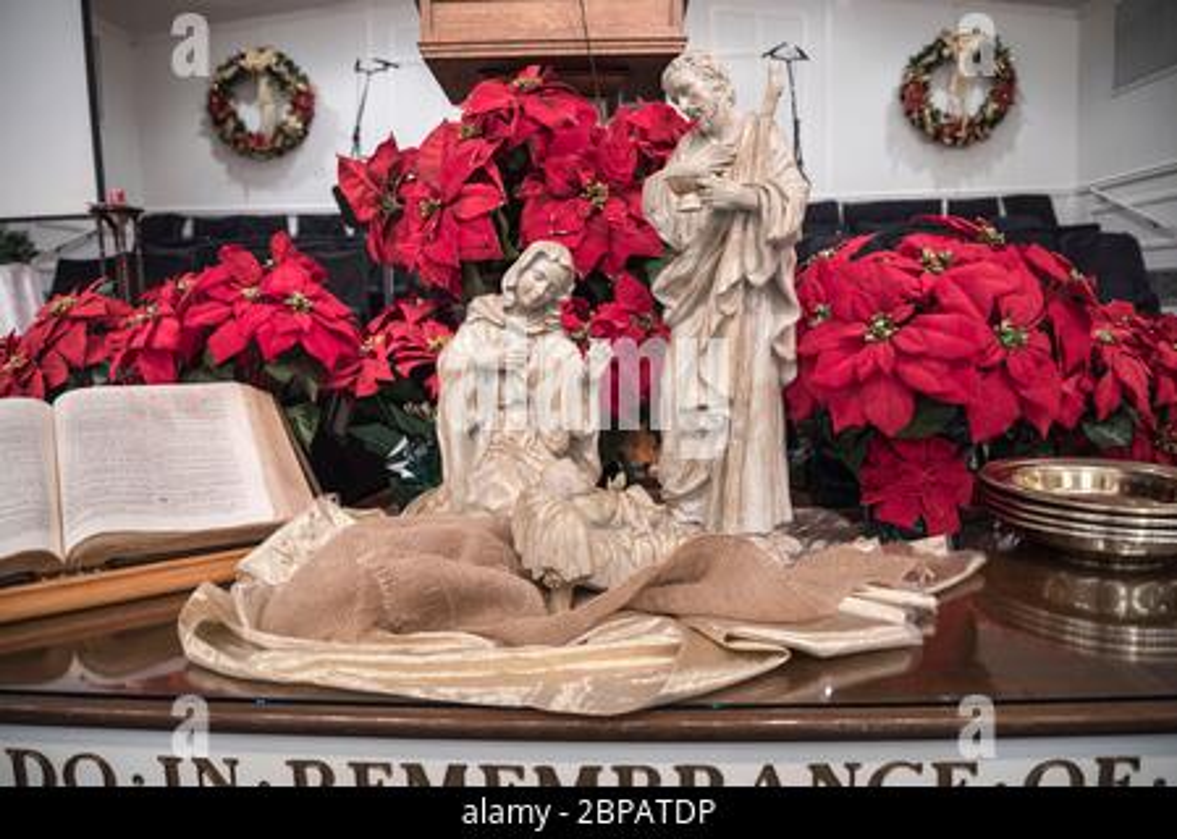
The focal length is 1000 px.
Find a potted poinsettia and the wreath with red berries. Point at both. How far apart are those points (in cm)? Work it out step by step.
Potted poinsettia: pixel (501, 213), depth ~ 170.0 cm
Wreath with red berries: pixel (947, 119), depth ~ 479.6 cm
Difference across the image ~ 215.5 cm
Depth difference = 479.6 - 170.0 = 309.6 cm
Straight-line distance = sqrt(difference across the image**2 + depth difference**2) = sqrt(215.5**2 + 309.6**2) = 377.2 cm
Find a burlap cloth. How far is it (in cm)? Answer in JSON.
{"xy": [509, 627], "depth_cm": 127.6}
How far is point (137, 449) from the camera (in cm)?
151.1
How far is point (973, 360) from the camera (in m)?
1.47
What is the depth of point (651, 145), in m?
1.67
